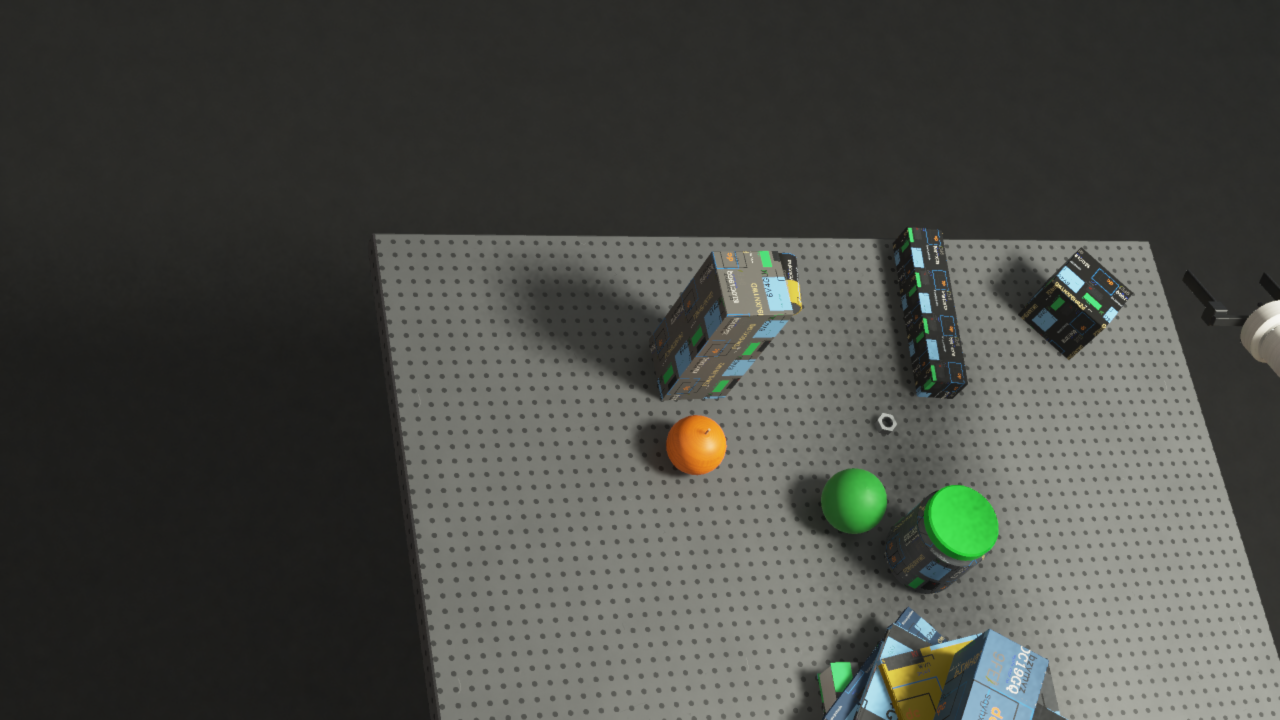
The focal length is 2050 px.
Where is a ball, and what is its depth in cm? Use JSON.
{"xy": [854, 501], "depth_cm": 204.9}
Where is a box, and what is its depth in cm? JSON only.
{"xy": [720, 324], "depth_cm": 195.8}
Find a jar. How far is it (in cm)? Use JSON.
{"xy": [941, 539], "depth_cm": 201.0}
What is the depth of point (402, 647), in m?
2.86
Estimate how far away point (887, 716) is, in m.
1.96
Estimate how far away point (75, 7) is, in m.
3.16
